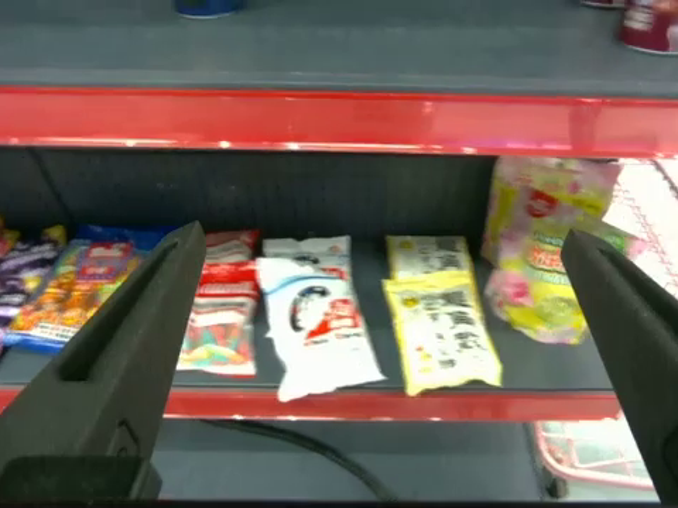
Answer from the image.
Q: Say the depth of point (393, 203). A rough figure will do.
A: 66 centimetres.
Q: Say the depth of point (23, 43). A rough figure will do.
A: 35 centimetres.
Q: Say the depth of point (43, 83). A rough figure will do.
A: 29 centimetres.
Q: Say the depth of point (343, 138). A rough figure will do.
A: 29 centimetres.
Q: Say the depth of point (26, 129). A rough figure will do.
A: 30 centimetres.
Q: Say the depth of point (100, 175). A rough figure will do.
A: 65 centimetres.
